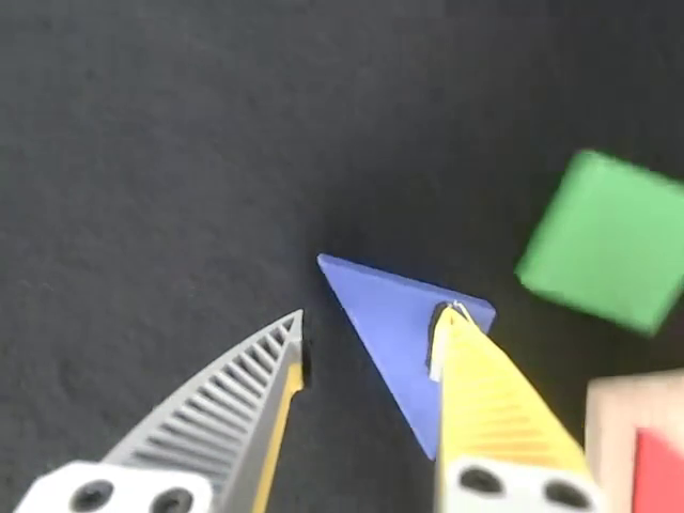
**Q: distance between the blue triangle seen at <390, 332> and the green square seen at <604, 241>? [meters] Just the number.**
0.051

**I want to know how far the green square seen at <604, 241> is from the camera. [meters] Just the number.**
0.107

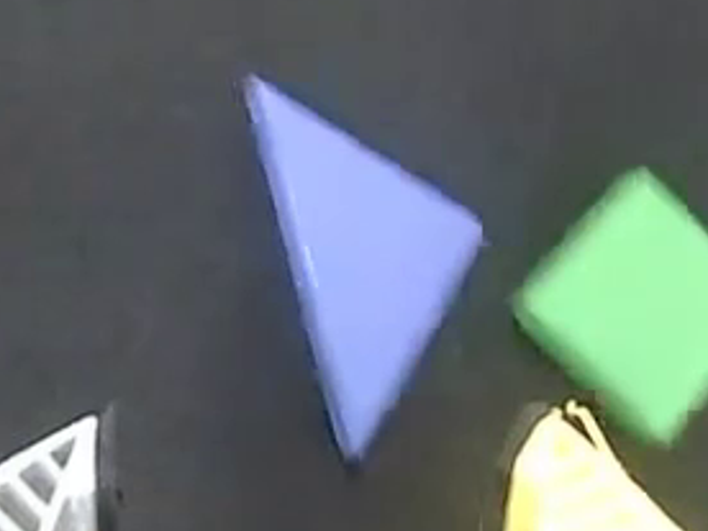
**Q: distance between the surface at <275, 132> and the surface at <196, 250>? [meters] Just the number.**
0.025

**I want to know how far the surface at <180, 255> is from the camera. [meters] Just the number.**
0.196

